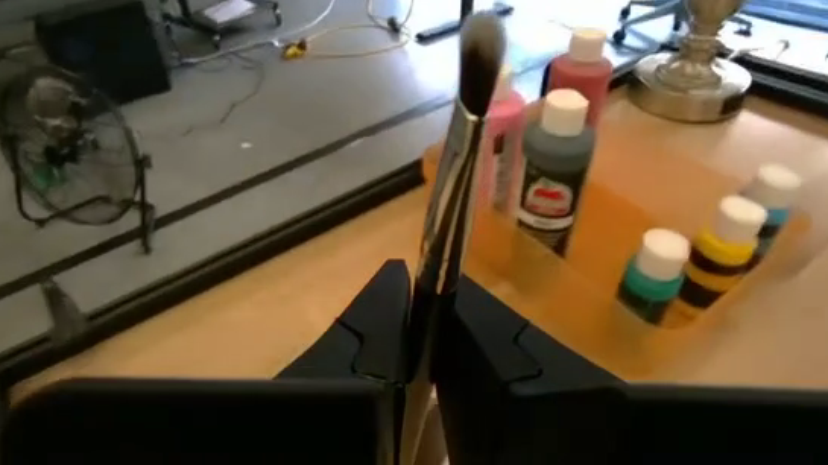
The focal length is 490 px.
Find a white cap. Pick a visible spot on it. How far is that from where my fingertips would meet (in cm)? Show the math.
Where the fingertips would meet: at (413, 282), depth ≈ 11.0 cm
White cap: at (567, 105), depth ≈ 32.4 cm
Forward = object depth − fingertip depth = 32.4 − 11.0 = 21.4 cm
Right of the fingertips ≈ 12.2 cm
Down from the fingertips ≈ -7.9 cm
Straight-line distance = √(forward² + right² + down²) = √(21.4² + 12.2² + (-7.9)²) = 25.9 cm
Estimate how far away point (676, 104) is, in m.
0.587
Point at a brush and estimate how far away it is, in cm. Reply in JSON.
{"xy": [456, 186], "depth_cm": 7.8}
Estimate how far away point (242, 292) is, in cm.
43.2
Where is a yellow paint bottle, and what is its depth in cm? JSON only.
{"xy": [722, 246], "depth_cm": 33.4}
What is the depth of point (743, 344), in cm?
35.9
